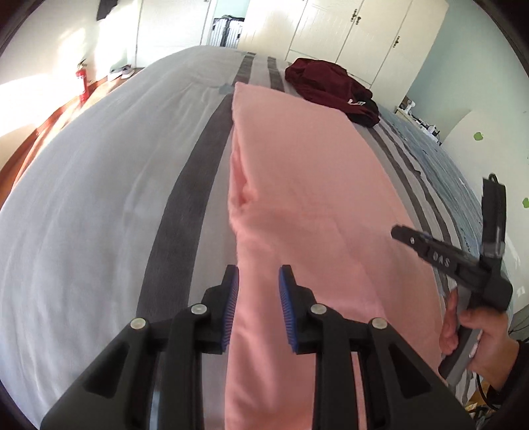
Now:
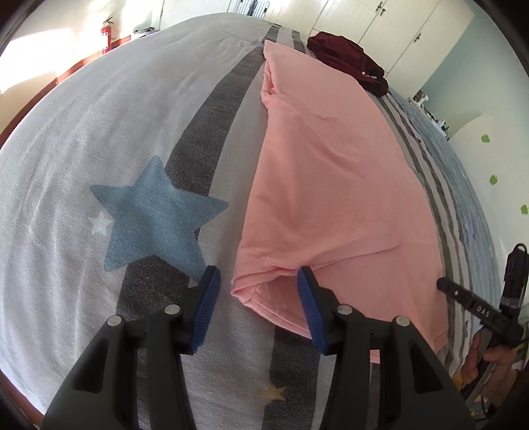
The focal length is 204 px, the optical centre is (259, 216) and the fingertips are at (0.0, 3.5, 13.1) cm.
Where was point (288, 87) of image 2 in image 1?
[263, 170]
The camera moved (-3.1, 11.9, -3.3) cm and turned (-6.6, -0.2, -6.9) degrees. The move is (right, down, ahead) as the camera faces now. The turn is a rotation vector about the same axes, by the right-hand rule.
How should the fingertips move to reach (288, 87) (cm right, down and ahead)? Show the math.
In image 1: (263, 170)
Lens distortion: too large to triangulate
Estimated depth: about 25.2 cm
Right of the camera: about 4.3 cm
Down from the camera: about -18.7 cm
Offset = (right, down, depth) - fingertips = (4.3, -18.7, 25.2) - (0.0, 3.5, 13.1) = (4.3, -22.2, 12.1) cm
Between the fingers? no
